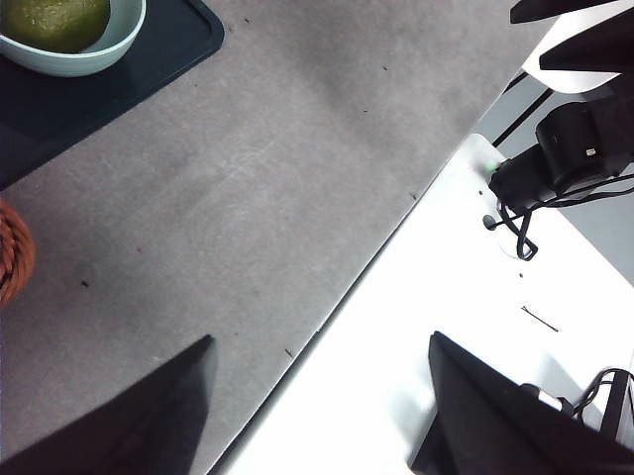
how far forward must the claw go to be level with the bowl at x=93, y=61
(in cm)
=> Along where the gripper points, the separation between its tips and the bowl at x=93, y=61 is 25.0 centimeters.
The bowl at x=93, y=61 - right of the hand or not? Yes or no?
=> no
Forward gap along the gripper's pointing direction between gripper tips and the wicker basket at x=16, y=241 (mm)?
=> Along where the gripper points, the separation between its tips and the wicker basket at x=16, y=241 is 132 millimeters.
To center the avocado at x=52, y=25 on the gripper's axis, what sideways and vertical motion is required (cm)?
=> The alignment correction needed for the avocado at x=52, y=25 in the end effector's frame is 20.3 centimeters to the left and 10.2 centimeters up.
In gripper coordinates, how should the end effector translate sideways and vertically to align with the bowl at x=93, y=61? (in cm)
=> In the end effector's frame, pointing the fingers straight at the bowl at x=93, y=61 calls for a shift of 17.0 centimeters to the left and 7.6 centimeters up.
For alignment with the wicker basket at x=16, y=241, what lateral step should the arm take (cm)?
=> The left/right gap between the gripper fingers and the wicker basket at x=16, y=241 measures 17.4 centimeters to the left.
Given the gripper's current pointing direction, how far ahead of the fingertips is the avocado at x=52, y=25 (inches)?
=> The avocado at x=52, y=25 lies ahead of the gripper tips, along the gripper axis, by 10.4 inches.
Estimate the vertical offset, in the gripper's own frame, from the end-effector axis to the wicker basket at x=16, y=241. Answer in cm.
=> In the gripper frame, the vertical correction needed to align with the wicker basket at x=16, y=241 is 2.0 centimeters down.
